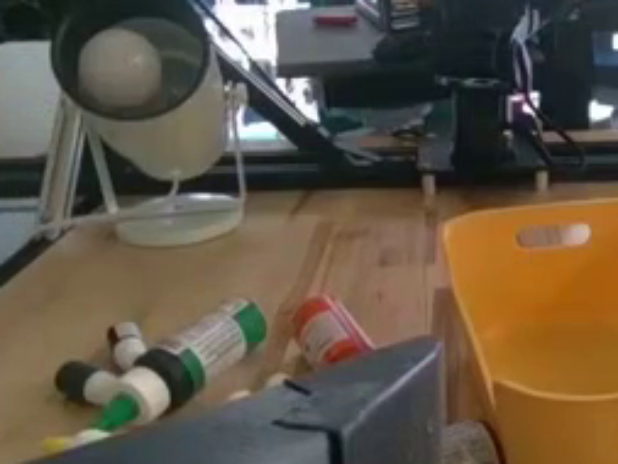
The camera's distance to the point at <572, 140> is greater than its distance to the point at <230, 438> by 0.740 m.
The distance from the camera to the point at <306, 130> is 0.761 m.
From the lens, the point at <309, 50> is about 1.124 m away.
